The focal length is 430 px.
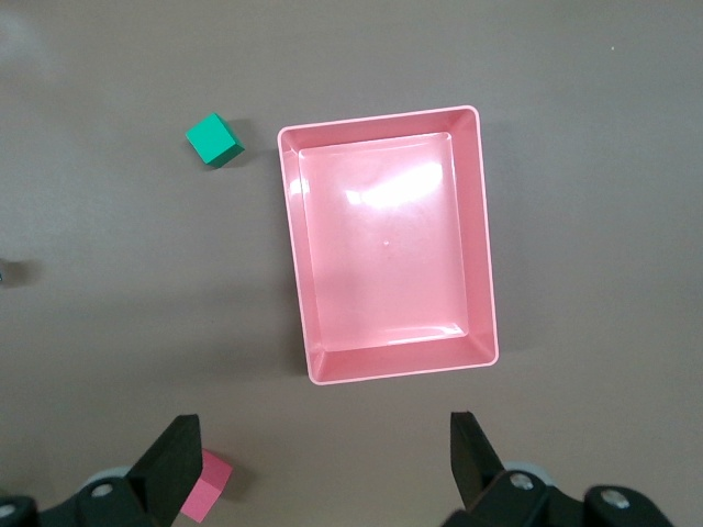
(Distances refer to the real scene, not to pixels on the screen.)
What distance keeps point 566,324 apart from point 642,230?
6.73 inches

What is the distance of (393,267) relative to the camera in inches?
24.07

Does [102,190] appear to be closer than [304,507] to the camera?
Yes

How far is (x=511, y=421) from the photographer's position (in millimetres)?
639

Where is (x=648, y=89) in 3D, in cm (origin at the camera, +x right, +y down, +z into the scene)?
(40.4, -24.1, 57.7)

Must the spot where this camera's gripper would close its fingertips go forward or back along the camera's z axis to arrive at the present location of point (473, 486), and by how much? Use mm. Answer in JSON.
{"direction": "back", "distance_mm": 45}

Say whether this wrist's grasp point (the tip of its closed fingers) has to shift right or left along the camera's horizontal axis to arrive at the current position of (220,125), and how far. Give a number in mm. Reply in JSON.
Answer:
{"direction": "left", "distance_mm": 161}

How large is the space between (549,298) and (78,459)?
0.756 m

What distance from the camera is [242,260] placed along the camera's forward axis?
61.3 cm

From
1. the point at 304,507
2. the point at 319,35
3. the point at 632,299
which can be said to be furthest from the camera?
the point at 304,507

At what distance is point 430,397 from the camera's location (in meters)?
0.636

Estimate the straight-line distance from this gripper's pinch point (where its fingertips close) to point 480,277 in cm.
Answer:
43.6

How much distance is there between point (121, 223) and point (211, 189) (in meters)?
0.141

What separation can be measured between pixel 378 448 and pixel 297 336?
214mm

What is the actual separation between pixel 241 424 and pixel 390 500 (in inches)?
10.23

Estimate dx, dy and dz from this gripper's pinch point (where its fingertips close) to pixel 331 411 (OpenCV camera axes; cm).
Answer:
(-2.4, 16.0, 47.6)

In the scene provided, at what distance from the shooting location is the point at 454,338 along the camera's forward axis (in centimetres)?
62.0

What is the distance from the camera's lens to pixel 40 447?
2.134ft

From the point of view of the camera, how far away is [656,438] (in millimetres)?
641

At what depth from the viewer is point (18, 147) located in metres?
0.595

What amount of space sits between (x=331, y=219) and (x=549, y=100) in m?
0.343

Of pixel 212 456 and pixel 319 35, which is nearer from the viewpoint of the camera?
pixel 319 35

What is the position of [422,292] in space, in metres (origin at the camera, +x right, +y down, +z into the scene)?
(0.098, 0.040, 0.616)

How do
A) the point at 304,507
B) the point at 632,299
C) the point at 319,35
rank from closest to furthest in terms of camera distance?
the point at 319,35 < the point at 632,299 < the point at 304,507

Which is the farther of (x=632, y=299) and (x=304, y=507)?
(x=304, y=507)

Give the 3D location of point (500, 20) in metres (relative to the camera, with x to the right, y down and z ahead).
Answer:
(0.197, -0.331, 0.568)

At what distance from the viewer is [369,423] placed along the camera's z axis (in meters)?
0.642
